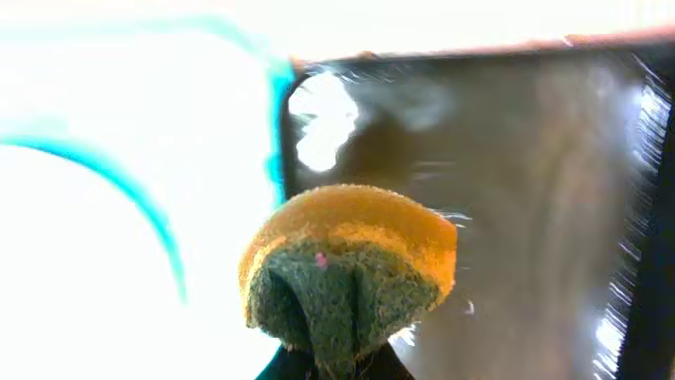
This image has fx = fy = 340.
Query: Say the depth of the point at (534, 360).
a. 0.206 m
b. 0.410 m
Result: a.
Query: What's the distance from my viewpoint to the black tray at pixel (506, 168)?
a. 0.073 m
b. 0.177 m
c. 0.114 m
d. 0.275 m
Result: b.
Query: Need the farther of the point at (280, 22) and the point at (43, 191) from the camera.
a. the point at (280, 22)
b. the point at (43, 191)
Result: b.
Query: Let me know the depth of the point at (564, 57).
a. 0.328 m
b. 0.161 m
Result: b.
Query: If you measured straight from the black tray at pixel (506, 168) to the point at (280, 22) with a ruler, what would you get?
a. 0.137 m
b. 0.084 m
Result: a.
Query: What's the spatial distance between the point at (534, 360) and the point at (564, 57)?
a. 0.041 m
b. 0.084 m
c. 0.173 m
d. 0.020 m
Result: c.
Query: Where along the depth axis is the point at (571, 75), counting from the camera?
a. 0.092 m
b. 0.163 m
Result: b.
